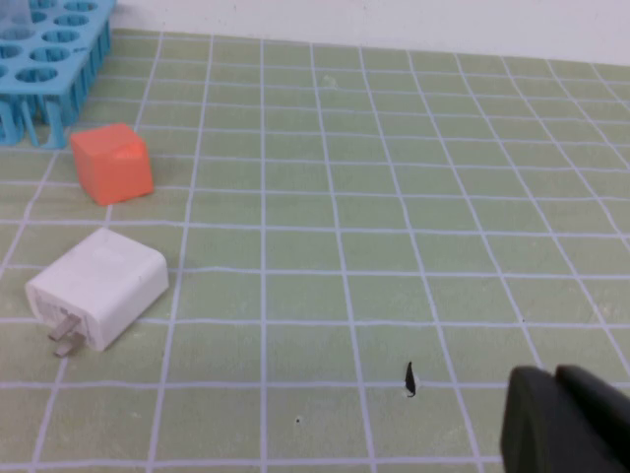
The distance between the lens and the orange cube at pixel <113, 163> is 37.0cm.
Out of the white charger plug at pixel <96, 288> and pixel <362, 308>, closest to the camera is the white charger plug at pixel <96, 288>.
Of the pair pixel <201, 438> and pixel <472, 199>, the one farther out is pixel <472, 199>.
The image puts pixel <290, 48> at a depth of 59.1cm.
